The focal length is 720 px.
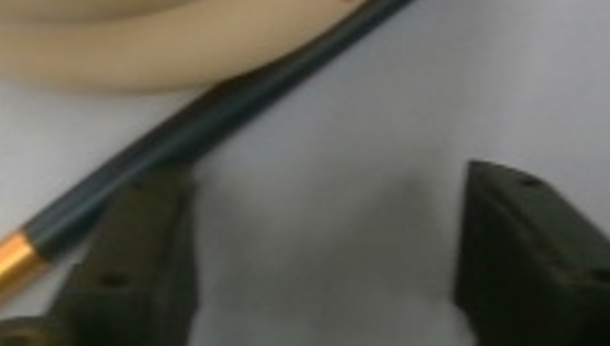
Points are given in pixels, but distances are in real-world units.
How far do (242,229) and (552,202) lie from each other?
0.047 m

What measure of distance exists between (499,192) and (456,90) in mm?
33

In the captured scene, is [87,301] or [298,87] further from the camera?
[298,87]

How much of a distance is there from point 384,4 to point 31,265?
0.066 meters

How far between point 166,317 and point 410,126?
54 mm

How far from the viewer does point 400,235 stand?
0.365 ft

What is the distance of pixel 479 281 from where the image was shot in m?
0.088

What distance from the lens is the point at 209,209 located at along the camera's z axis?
11.0 cm

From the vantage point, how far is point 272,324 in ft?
0.359

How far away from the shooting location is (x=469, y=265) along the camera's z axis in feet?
0.301

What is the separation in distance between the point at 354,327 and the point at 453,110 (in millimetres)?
37

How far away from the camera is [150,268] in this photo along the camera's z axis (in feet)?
0.239

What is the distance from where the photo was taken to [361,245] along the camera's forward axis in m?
0.111

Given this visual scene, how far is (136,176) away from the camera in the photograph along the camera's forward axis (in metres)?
0.099

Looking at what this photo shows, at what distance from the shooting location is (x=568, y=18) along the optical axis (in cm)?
11.5

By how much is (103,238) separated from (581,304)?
50 mm

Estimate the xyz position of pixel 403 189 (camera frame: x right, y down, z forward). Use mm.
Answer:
(15, 3, 112)

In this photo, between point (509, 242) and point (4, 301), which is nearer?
point (509, 242)

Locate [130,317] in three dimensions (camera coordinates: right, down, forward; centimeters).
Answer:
(-1.7, 1.4, 6.7)

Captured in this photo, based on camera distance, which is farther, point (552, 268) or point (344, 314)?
point (344, 314)

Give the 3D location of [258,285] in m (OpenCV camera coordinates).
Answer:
(-0.007, 0.017, 0.110)
